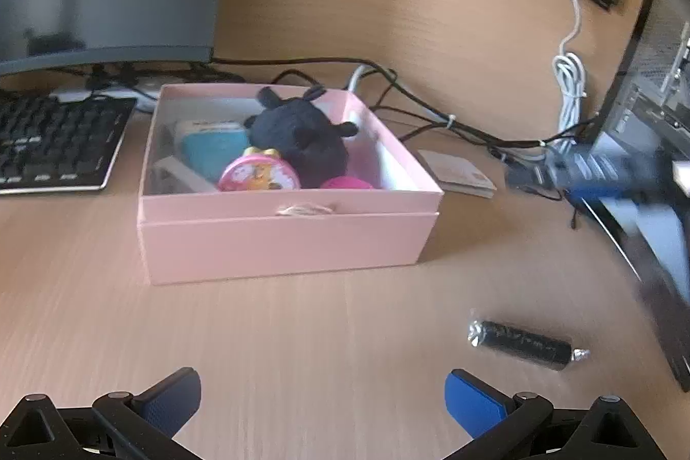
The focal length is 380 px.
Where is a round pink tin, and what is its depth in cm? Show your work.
Position in the image: (259, 174)
Opposite edges: (225, 169), (292, 168)
Span in pixels = √((292 - 225)² + (169 - 168)²) = 67 px
True span ≈ 4.4 cm
Distance from the camera = focal length · true span / span in pixels = 380 · 4.4 / 67 = 25.0 cm
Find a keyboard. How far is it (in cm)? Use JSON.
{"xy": [14, 146], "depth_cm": 26.2}
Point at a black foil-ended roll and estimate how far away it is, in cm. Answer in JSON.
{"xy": [525, 343], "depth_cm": 24.3}
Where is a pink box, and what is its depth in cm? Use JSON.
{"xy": [290, 238], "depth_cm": 23.9}
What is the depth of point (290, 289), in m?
0.26
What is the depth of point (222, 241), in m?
0.23
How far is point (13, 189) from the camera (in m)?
0.25
